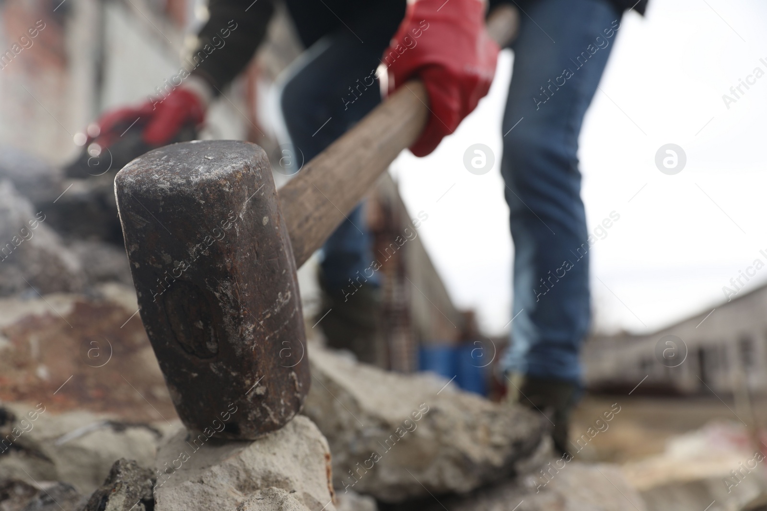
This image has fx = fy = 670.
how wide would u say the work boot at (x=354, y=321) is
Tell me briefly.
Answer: Roughly 11.0 cm.
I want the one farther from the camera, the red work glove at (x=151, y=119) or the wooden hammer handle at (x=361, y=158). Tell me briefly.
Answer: The red work glove is further away.
